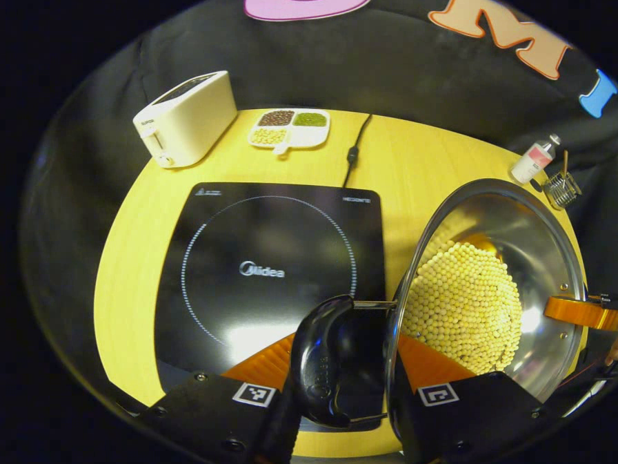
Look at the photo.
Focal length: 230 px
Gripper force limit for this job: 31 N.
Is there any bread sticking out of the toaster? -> No, none is visible.
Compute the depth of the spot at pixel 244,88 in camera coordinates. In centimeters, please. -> About 40.2 centimetres
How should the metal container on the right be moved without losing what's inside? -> Keep it level and move slowly.
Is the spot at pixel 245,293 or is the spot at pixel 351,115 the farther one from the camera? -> The spot at pixel 351,115
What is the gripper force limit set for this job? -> 31 N
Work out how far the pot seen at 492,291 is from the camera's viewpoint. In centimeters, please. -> About 15.4 centimetres
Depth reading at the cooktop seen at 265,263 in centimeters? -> About 23.0 centimetres
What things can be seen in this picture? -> A white toaster, a black induction cooktop, a divided dish of beans, a metal pot of yellowish beans, a small bottle and a wire holder on a yellow table.
